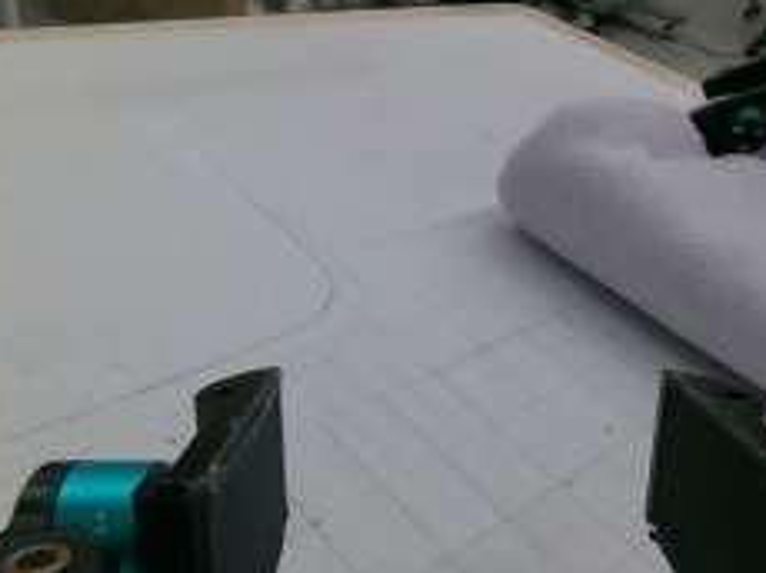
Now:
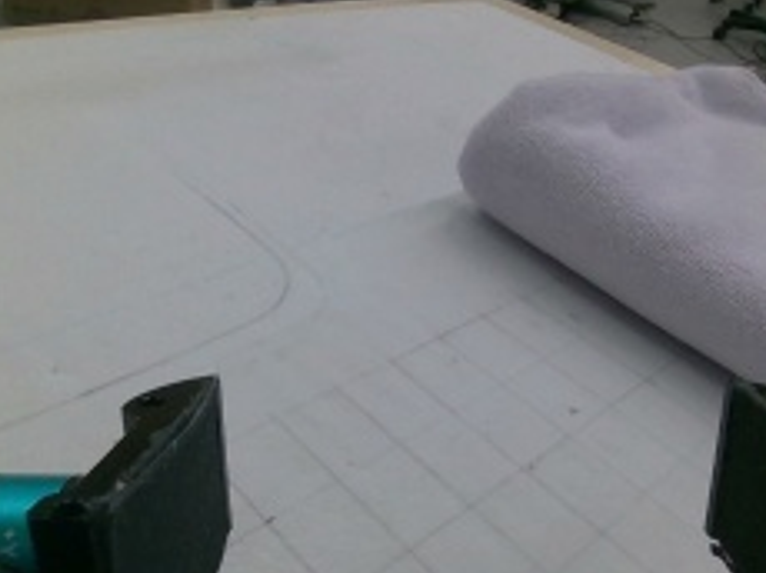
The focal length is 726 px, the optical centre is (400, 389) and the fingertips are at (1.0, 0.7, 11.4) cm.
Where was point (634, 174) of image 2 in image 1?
[671, 196]
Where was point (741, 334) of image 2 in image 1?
out of view
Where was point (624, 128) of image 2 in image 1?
[660, 150]
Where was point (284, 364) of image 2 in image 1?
[330, 371]
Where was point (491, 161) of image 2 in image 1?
[530, 181]
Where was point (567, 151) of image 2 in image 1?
[605, 172]
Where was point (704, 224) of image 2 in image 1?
[741, 246]
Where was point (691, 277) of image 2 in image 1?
[730, 297]
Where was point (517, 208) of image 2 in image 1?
[556, 227]
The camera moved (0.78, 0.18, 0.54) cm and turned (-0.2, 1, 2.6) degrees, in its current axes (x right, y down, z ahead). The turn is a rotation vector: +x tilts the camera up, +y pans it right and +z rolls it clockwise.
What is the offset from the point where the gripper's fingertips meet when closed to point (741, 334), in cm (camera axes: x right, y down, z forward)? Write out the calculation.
Match in image 1: out of view, so can't triangulate
Depth ≈ 20.2 cm
Right of the camera = (x - centre x) · depth / focal length = (741 - 400) · 20.2 / 726 = 9.5 cm
Down from the camera = (y - centre y) · depth / focal length = (334 - 389) · 20.2 / 726 = -1.5 cm
Offset = (right, down, depth) - fingertips = (9.5, -1.5, 20.2) - (1.0, 0.7, 11.4) = (8.5, -2.2, 8.8) cm
Is that point where the fingertips would close? no
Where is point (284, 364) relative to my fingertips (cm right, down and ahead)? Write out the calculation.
Match in image 1: (330, 371)
Lens distortion: small
Without the rotation = (330, 371) rotated by (0.2, -1, -2.6) degrees = (316, 372)
Disparity in x = 316 - 284 = 32 px
Pixels from centre = 316 - 400 = -84 px
Depth = (focal length · move right - pixels from centre · move ahead) / disparity = (726 · 0.78 - (-84) · 0.54) / 32 = (566.28 - (-45.36)) / 32 = 611.64 / 32 = 19.1 cm
Right of the camera = (x - centre x) · depth / focal length = (284 - 400) · 19.1 / 726 = -3.1 cm
Down from the camera = (y - centre y) · depth / focal length = (364 - 389) · 19.1 / 726 = -0.7 cm
Offset = (right, down, depth) - fingertips = (-3.1, -0.7, 19.1) - (1.0, 0.7, 11.4) = (-4.1, -1.4, 7.7) cm
Is that point where the fingertips would close? no
